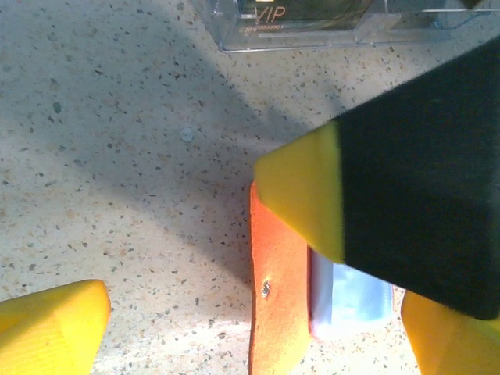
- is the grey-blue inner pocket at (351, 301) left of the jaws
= no
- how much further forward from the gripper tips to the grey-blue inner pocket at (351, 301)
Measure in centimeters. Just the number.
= 7.6
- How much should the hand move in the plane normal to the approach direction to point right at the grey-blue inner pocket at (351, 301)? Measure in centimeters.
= right 6.4, down 8.4
